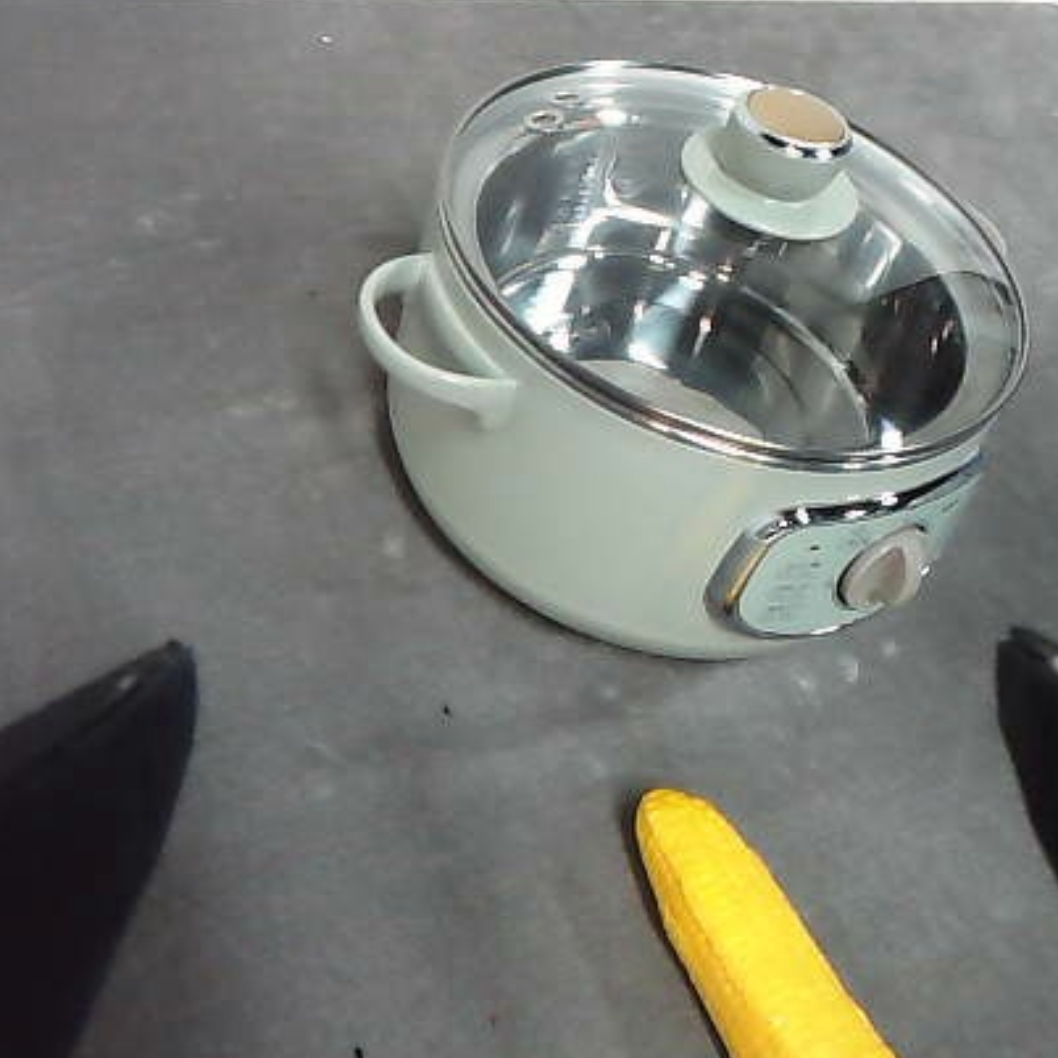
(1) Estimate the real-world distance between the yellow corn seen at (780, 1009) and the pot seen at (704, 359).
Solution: ~299 millimetres
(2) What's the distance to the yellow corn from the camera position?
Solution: ~355 millimetres
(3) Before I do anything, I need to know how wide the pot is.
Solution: ~222 millimetres
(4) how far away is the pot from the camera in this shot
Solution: ~571 millimetres
